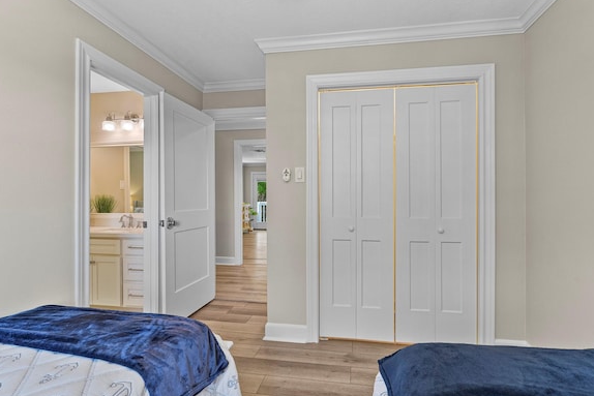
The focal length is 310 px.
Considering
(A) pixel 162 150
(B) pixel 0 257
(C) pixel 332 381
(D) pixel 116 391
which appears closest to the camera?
(D) pixel 116 391

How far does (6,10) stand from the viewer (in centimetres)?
166

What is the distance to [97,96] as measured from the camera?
12.8 feet

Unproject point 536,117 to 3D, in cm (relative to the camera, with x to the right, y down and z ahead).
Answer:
(163, -55, 205)

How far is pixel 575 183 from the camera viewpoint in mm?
1671

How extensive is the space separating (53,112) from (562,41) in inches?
118

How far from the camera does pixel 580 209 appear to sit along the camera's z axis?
5.38ft

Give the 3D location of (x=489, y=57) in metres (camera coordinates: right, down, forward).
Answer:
(1.43, -1.04, 2.27)

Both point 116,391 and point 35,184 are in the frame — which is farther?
point 35,184

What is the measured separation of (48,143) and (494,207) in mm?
2923

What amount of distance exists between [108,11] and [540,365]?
3.01 m

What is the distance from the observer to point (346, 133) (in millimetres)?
2519

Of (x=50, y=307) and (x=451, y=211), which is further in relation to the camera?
(x=451, y=211)

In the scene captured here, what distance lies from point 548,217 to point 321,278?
164 cm

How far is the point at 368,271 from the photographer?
2.48 m

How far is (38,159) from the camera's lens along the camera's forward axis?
5.87 ft

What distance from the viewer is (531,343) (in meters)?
2.12

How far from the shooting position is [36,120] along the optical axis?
70.2 inches

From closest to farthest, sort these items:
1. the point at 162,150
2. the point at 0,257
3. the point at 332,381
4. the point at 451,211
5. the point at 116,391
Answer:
the point at 116,391 → the point at 0,257 → the point at 332,381 → the point at 451,211 → the point at 162,150

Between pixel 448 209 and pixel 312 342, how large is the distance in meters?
1.52

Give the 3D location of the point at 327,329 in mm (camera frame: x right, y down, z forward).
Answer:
(259, 1097, 2553)

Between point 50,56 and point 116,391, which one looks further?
point 50,56

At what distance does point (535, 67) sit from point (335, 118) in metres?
1.41
